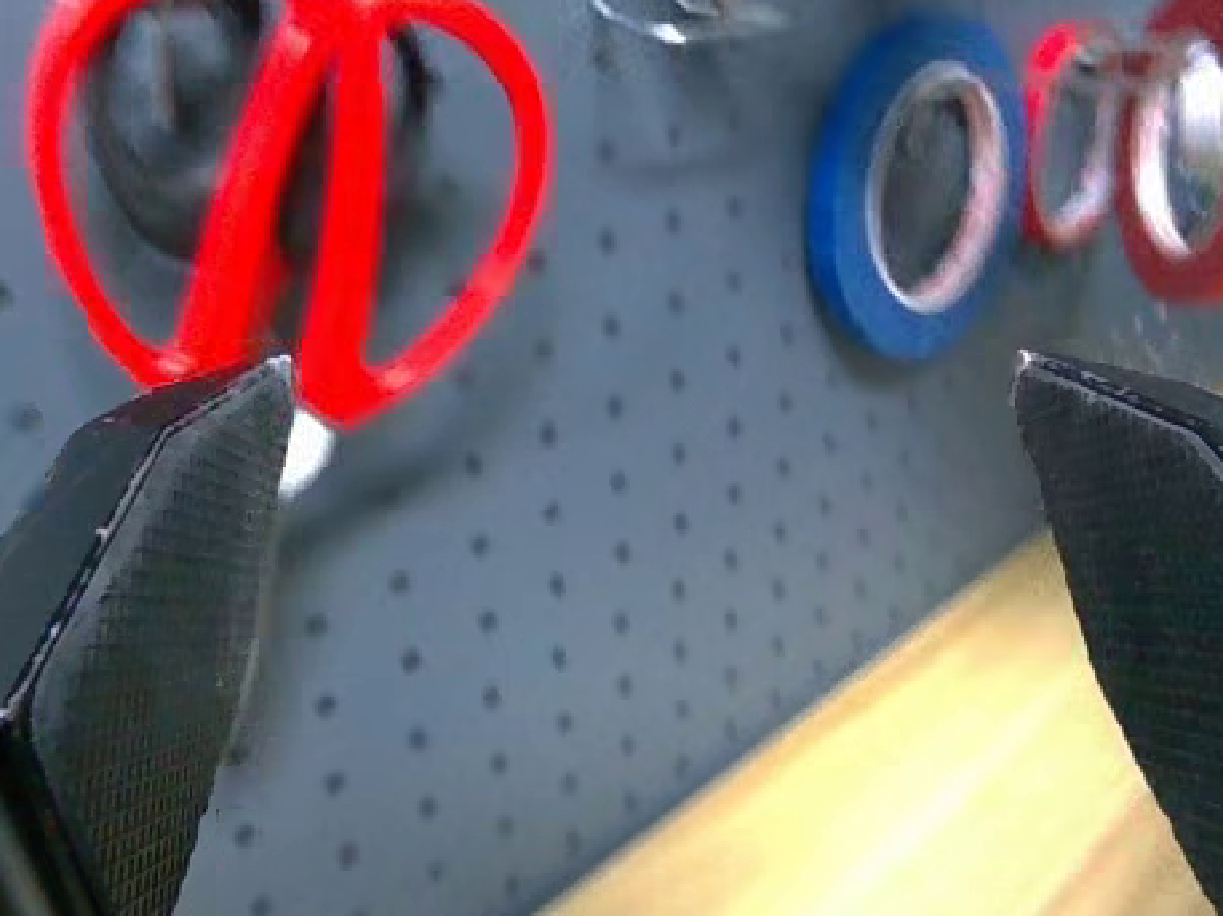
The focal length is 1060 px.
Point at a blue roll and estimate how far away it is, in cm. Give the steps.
Position in the image: (917, 44)
Endpoints: (885, 354), (948, 18)
Size in pixels = sqrt((948 - 885)**2 + (354 - 18)**2) = 342 px
True size ~ 11.0 cm
Depth = focal length * true size / size in pixels = 1060 * 11.0 / 342 = 34.1 cm
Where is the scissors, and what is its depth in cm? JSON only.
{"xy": [324, 44], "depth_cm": 17.9}
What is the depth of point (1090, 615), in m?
0.093
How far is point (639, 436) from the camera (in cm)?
30.6
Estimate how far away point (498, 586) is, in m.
0.286
